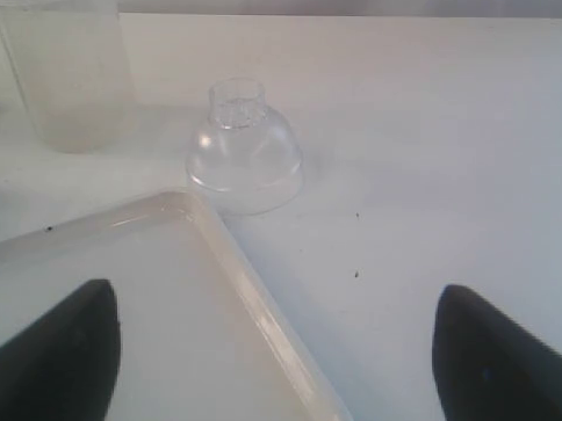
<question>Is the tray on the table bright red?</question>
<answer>No, it's a pale beige or off-white.</answer>
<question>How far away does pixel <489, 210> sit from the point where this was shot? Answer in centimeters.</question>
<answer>Close to 39.0 cm.</answer>
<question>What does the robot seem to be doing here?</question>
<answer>It seems to be reaching toward the things on the table with its gripper open, perhaps to pick up the clear dome.</answer>
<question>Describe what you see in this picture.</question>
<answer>A pale tray, a clear dome-shaped piece with a short neck, and a see-through cup-like container sit on a white surface, with two dark gripper fingers at the lower edges.</answer>
